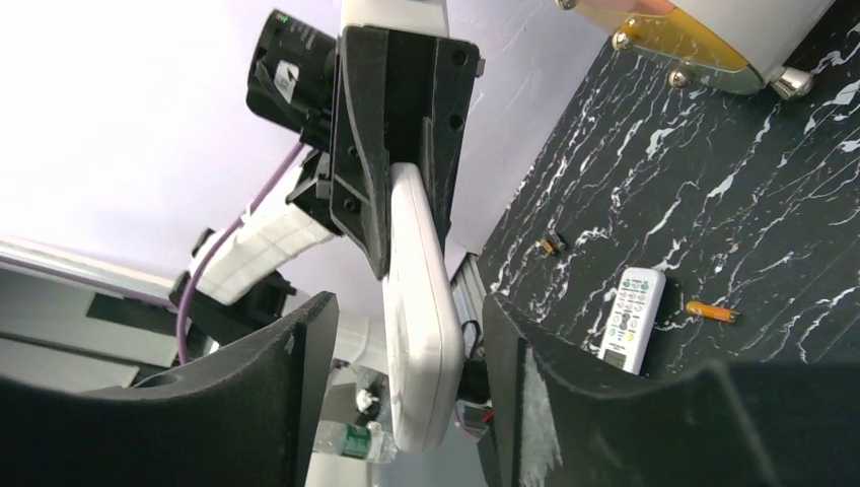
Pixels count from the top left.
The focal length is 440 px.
[request] how much distance between gripper fingers and the orange battery near (697,308)
Measure in inches. Just the number.
[reply] 13.9
[request] Figure out whether the white remote control near (625,335) lies left or right of the hand.
[reply] right
[request] Please estimate how far the white remote control near (625,335) lies ahead of the gripper tips along its pointing axis. Measure in inches. Just the number.
[reply] 5.2
